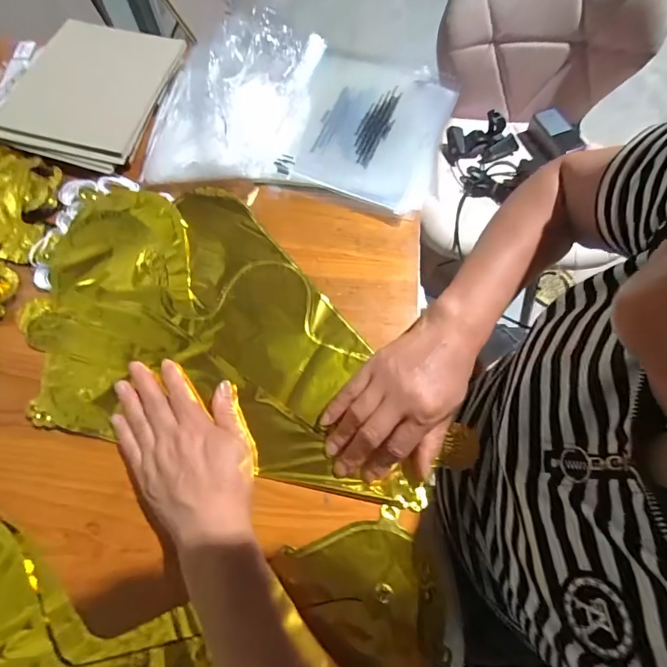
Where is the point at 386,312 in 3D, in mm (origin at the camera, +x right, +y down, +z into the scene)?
(53, -23, 402)

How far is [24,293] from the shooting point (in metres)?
0.39

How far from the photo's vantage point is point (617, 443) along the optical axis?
25.4cm

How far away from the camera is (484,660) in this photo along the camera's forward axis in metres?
0.48

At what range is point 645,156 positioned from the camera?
0.962 ft

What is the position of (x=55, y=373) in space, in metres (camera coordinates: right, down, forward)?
(-0.262, 0.037, 0.364)

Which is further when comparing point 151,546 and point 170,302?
point 170,302

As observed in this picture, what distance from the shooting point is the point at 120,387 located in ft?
1.18

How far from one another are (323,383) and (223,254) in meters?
0.17

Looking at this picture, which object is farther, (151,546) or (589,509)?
(151,546)

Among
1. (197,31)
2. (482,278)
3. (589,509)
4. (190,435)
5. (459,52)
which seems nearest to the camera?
(589,509)

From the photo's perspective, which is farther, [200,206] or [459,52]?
[459,52]

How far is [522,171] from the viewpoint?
2.609 ft

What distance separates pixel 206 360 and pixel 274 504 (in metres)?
0.14

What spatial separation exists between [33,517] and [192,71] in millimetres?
492

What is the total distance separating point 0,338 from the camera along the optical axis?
375 mm

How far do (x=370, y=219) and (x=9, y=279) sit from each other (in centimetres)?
38.8

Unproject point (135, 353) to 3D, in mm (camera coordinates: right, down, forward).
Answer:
(-192, 19, 376)

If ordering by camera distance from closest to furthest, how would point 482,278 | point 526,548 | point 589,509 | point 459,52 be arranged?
point 589,509, point 526,548, point 482,278, point 459,52

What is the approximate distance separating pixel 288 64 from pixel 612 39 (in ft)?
2.35

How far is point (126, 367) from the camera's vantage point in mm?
372

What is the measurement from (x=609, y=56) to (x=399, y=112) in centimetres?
62.9

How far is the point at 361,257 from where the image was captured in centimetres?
42.3
